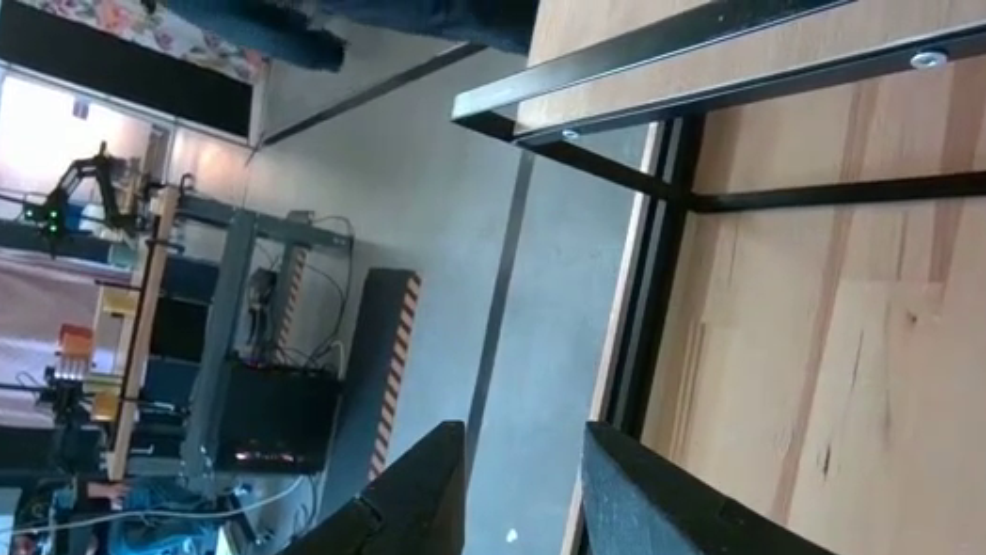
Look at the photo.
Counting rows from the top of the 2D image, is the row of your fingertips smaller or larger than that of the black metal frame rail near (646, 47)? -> larger
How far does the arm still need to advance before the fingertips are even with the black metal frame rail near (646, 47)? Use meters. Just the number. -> 0.094
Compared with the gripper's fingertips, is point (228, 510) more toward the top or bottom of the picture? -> bottom
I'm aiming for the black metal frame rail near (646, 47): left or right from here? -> right
